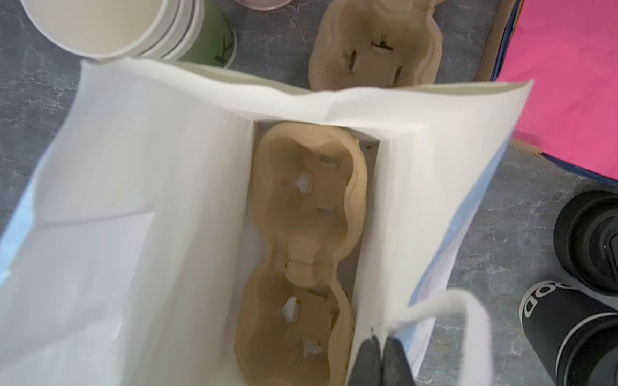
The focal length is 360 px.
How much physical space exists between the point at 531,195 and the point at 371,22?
0.735ft

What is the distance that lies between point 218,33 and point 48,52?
0.660ft

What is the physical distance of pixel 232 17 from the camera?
359 mm

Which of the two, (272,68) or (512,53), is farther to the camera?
(272,68)

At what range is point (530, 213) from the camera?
0.331 meters

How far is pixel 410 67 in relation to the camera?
30.4cm

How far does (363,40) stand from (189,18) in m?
0.149

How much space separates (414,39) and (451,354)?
0.960ft

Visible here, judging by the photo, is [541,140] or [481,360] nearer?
[481,360]

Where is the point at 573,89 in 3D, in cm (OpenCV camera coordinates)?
(22.7, -8.2, 26.6)

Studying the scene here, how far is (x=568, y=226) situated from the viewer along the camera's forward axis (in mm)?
305

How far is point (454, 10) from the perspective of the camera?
1.051 ft

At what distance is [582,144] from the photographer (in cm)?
27.2

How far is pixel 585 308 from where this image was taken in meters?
0.260

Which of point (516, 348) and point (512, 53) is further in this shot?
point (516, 348)

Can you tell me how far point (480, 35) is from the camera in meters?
0.319

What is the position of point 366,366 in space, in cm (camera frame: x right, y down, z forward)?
(1.4, 3.6, 8.4)
